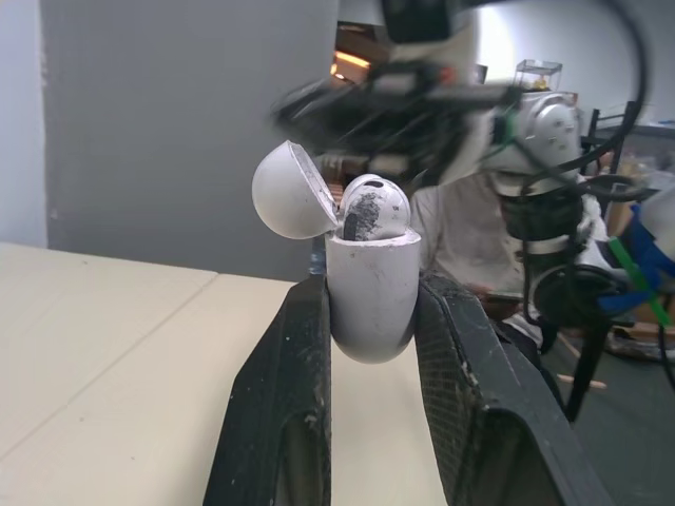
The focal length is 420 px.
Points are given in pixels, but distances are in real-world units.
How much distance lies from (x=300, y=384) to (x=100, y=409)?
32.4 centimetres

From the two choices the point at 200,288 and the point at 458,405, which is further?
the point at 200,288

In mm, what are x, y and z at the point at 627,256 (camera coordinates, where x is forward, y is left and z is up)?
(327, -226, -2)

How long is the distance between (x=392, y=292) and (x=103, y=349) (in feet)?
1.362

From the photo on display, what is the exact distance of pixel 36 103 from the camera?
745 mm

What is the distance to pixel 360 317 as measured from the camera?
8.3cm

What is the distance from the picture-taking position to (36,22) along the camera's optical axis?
714 millimetres

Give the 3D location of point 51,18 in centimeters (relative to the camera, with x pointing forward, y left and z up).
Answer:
(72.0, 51.4, 41.6)

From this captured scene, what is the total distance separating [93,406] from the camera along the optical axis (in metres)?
0.318

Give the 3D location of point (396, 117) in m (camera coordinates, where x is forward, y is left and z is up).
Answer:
(0.194, -0.025, 0.064)

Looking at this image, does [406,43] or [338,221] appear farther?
[406,43]

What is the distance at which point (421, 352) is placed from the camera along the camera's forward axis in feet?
0.279

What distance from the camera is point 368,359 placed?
0.089 m

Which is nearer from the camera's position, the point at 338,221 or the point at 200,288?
the point at 338,221

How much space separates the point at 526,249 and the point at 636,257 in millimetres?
82

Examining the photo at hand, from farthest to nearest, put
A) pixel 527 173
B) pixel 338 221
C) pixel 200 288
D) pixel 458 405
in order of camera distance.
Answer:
pixel 200 288 > pixel 527 173 > pixel 338 221 > pixel 458 405

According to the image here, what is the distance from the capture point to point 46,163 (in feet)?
2.560

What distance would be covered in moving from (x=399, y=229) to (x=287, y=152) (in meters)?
0.029

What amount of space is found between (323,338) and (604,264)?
13.24 inches

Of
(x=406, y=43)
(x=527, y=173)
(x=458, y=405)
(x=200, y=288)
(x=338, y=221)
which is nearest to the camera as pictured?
(x=458, y=405)

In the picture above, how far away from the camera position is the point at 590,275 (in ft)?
1.066

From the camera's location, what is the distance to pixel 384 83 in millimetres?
190

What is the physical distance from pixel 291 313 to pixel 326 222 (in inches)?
0.85
